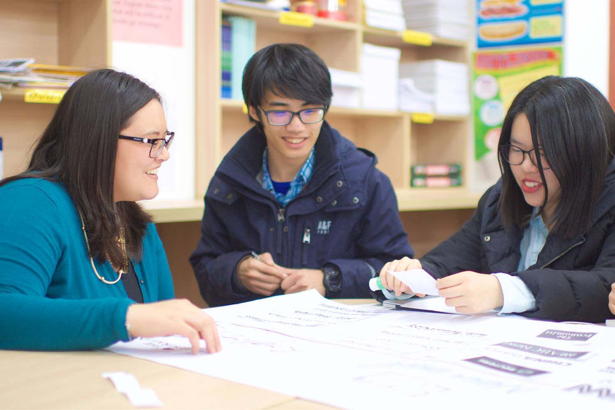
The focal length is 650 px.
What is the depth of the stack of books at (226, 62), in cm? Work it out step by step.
Opposite edges: (226, 16), (226, 98)
Physical span ≈ 33.2 cm
Span in pixels = 98 - 16 = 82 px
Depth = focal length * physical span / span in pixels = 650 * 33.2 / 82 = 263.2 cm
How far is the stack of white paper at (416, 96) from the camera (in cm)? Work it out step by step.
Opposite edges: (398, 97), (433, 97)
Physical span ≈ 18.3 cm
Span in pixels = 433 - 398 = 35 px
Depth = focal length * physical span / span in pixels = 650 * 18.3 / 35 = 339.9 cm
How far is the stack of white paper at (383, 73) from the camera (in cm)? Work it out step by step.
Opposite edges: (380, 46), (377, 109)
Physical span ≈ 31.3 cm
Span in pixels = sqrt((380 - 377)^2 + (109 - 46)^2) = 63 px
Depth = focal length * physical span / span in pixels = 650 * 31.3 / 63 = 322.9 cm
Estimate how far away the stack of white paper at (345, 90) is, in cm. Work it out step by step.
Opposite edges: (345, 70), (345, 107)
Physical span ≈ 16.9 cm
Span in pixels = 107 - 70 = 37 px
Depth = focal length * physical span / span in pixels = 650 * 16.9 / 37 = 296.9 cm
